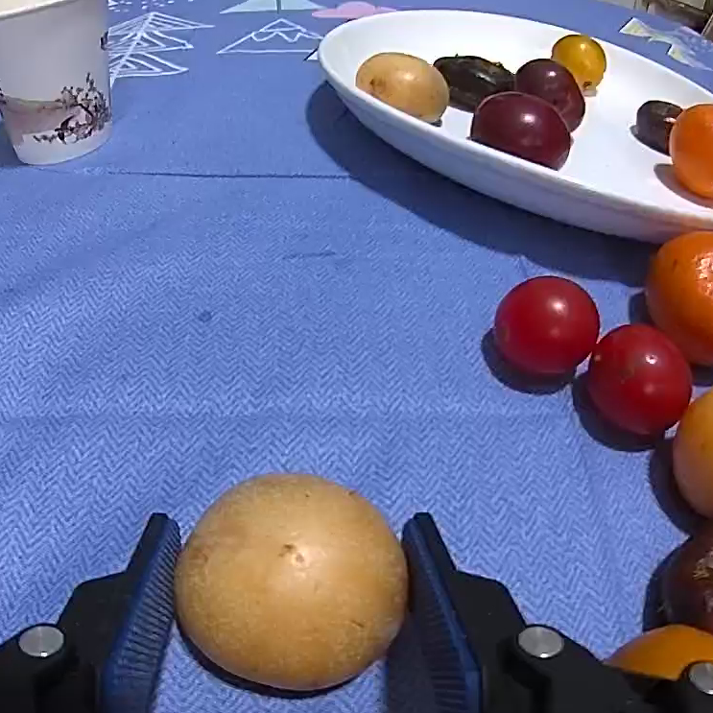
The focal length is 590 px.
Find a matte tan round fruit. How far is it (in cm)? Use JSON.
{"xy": [294, 573], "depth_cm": 9.8}
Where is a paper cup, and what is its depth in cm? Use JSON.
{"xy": [37, 35], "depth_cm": 20.1}
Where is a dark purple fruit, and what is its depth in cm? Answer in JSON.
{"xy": [512, 122], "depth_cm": 19.3}
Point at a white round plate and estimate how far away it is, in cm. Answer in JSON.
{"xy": [634, 204], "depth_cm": 16.7}
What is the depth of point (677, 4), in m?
1.07
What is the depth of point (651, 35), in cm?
46.1
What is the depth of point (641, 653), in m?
0.09
